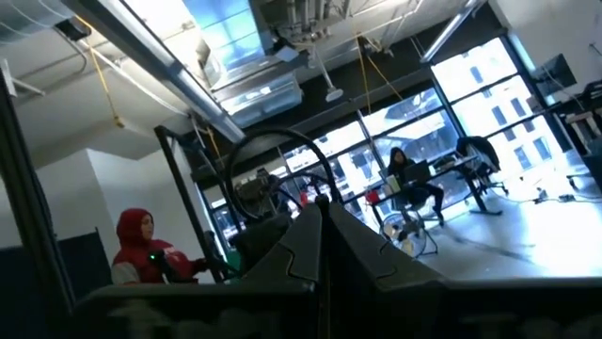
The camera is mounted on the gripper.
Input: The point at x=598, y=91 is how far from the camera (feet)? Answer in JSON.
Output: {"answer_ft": 9.2}
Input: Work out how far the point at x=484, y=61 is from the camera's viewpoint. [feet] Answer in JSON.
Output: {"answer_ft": 14.8}
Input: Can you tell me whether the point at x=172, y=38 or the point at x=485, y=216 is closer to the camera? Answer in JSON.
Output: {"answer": "point at x=172, y=38"}
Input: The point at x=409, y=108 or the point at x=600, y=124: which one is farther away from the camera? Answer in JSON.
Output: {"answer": "point at x=409, y=108"}
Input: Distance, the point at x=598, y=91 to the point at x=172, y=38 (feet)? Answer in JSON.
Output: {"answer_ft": 13.0}
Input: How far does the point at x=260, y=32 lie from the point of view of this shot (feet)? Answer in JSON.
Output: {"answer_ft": 10.0}
